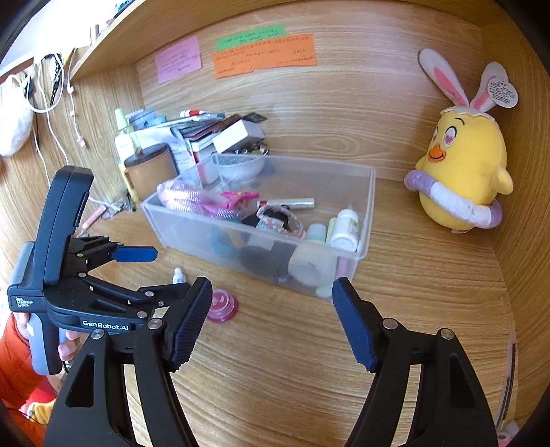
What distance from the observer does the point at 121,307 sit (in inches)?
4.31

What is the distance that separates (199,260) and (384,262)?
22.3 centimetres

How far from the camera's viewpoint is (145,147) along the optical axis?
0.357 meters

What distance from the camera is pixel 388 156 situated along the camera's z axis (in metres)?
0.328

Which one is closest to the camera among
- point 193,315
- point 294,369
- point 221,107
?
point 193,315

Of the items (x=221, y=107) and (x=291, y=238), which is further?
(x=221, y=107)

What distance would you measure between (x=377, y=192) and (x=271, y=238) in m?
0.254

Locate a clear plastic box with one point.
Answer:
(370,206)

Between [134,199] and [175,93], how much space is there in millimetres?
273

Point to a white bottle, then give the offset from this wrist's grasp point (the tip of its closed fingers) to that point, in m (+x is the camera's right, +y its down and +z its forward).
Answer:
[345, 227], offset (0.074, -0.037, 0.073)

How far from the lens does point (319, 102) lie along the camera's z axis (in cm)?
32.1

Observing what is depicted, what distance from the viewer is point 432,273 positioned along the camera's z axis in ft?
0.614

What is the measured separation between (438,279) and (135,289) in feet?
1.200

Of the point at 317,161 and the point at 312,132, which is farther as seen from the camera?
the point at 312,132

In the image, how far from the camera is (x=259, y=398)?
126 mm

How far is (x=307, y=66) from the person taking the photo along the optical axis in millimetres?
283

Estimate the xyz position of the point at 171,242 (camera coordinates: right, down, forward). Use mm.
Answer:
(-135, 19, 267)

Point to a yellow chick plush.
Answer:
(464, 172)

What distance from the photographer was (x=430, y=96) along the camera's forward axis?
0.223 meters

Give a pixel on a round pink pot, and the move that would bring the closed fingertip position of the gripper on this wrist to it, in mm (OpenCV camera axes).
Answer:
[223, 304], offset (-45, 35, 56)

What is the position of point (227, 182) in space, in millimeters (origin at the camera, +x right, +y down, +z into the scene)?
(-79, -82, 370)
